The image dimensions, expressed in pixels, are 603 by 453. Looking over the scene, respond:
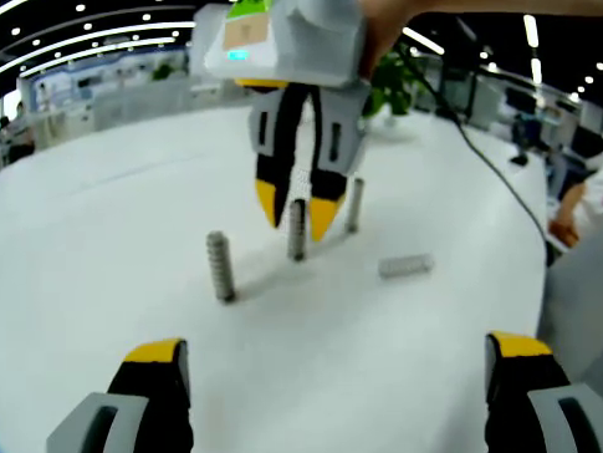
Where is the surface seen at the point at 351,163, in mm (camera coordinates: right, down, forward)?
(32, -41, 167)

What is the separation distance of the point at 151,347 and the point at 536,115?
539.0 centimetres

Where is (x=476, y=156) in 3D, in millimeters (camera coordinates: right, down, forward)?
(561, -227, 695)

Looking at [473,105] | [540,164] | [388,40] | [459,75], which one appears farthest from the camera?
[459,75]

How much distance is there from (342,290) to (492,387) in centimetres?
15.0

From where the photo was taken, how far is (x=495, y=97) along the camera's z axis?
11.627 ft

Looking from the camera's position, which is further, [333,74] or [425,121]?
[425,121]

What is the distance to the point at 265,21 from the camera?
0.08 meters

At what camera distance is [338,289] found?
209 mm

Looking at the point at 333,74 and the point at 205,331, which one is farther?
the point at 205,331

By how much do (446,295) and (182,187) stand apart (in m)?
0.36

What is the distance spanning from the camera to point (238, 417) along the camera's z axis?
0.12 metres

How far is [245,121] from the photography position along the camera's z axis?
783 mm

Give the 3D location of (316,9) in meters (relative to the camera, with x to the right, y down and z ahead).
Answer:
(0.003, -0.086, 0.079)

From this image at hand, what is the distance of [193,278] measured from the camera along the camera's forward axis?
0.688 feet

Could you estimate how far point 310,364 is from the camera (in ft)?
0.50

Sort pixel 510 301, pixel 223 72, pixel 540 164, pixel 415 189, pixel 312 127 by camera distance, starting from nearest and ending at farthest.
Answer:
1. pixel 223 72
2. pixel 510 301
3. pixel 415 189
4. pixel 312 127
5. pixel 540 164

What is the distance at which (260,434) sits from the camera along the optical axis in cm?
10.9

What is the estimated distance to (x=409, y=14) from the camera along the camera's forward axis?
0.408 feet

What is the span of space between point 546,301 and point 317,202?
0.28 metres

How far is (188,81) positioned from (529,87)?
5719 millimetres

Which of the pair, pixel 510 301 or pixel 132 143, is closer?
pixel 510 301

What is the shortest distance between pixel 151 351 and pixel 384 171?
459 millimetres
